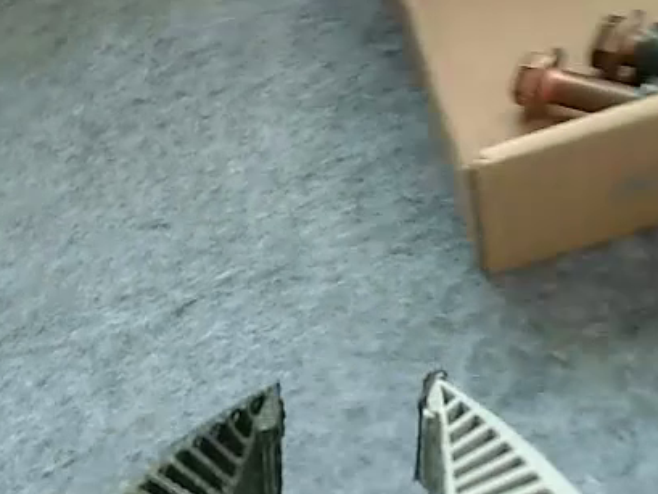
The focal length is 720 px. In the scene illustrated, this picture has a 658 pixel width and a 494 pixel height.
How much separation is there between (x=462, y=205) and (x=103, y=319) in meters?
0.122

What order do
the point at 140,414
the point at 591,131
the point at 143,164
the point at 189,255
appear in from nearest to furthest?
1. the point at 591,131
2. the point at 140,414
3. the point at 189,255
4. the point at 143,164

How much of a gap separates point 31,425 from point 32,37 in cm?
18.2

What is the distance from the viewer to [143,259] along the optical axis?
243 millimetres

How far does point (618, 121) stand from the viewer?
0.157 m

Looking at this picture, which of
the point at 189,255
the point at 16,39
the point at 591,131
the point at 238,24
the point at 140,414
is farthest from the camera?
the point at 16,39

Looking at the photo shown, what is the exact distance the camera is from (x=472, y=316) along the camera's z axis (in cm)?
20.0

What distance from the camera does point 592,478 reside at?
0.171 m

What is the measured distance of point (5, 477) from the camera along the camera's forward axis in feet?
0.710

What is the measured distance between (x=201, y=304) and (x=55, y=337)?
0.172 feet

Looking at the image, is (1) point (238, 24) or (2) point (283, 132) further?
(1) point (238, 24)

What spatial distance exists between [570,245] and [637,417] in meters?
0.048

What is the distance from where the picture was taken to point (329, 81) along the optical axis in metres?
0.260

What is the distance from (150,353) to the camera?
0.224 metres

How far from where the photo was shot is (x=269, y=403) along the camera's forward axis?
0.122 m

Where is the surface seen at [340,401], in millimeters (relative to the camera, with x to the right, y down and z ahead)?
(3, 43, 198)

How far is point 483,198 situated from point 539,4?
10.9 centimetres

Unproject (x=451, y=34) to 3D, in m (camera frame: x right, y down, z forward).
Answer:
(0.041, -0.071, 0.251)

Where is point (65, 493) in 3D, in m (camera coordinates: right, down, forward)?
(-0.077, 0.072, 0.208)

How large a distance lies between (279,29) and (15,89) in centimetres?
11.7

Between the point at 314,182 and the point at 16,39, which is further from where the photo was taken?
the point at 16,39

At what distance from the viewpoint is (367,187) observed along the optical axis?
232mm
